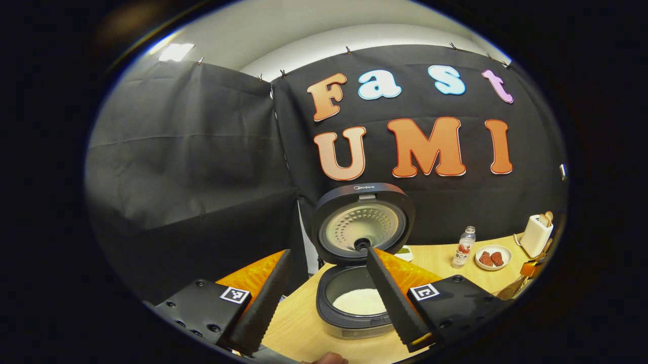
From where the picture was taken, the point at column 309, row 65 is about 88 cm away.
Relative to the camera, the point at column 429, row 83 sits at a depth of 52 cm.
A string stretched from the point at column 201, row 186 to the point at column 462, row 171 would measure 112 cm.
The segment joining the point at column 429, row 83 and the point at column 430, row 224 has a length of 78 cm.
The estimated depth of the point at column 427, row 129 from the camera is 58 cm.
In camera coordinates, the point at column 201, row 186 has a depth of 55 cm.
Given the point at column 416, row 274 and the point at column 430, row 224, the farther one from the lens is the point at column 430, row 224.
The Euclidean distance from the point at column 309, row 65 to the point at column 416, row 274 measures 134 cm.
